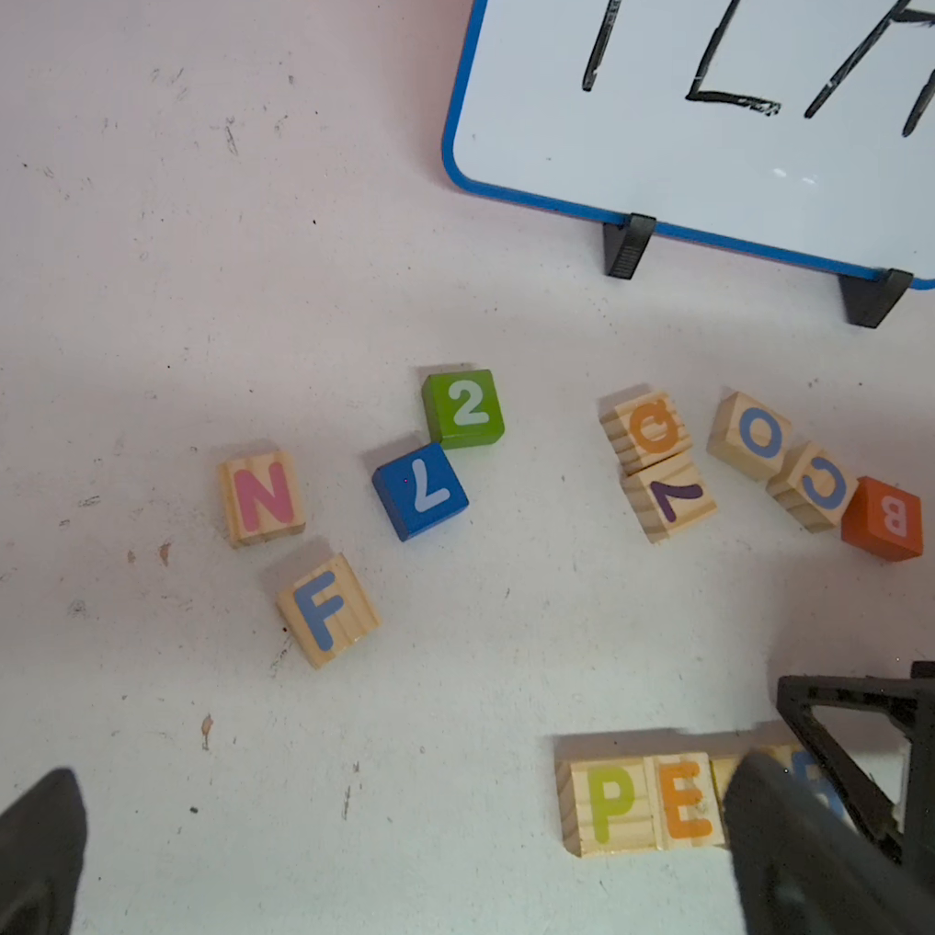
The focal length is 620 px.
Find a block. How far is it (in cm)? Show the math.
Location: (461, 398)
Endpoints: (458, 371), (468, 446)
Size in pixels = sqrt((468 - 458)^2 + (446 - 371)^2) = 76 px
Actual size: about 3.1 cm
Depth = focal length * actual size / size in pixels = 620 * 3.1 / 76 = 25.3 cm
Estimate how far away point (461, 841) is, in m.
0.225
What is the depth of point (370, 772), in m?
0.227
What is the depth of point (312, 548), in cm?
25.0
